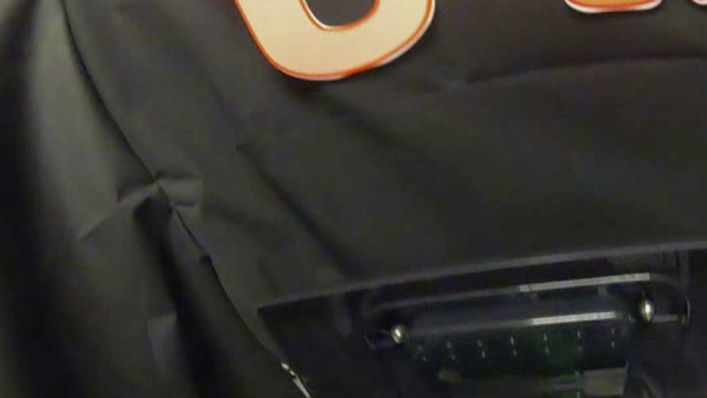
How much depth separates point (483, 69) from point (152, 351)? Reply in plain English. Depth-wise, point (152, 351) exceeds point (483, 69) by 101 millimeters.
How much depth separates point (632, 303) from point (504, 257)? Reply in plain English. Depth-wise, point (504, 257) exceeds point (632, 303) by 410 millimeters.
point (328, 102) further than 480 millimeters from cam
Return a boolean. True
Point (291, 58) is how far from the camera? Reply in plain English. From where the picture was taken, point (291, 58) is about 616 millimeters away.
How far from the camera would you say point (144, 302) is? Reply in plain English. In camera coordinates, point (144, 302) has a depth of 628 millimeters.
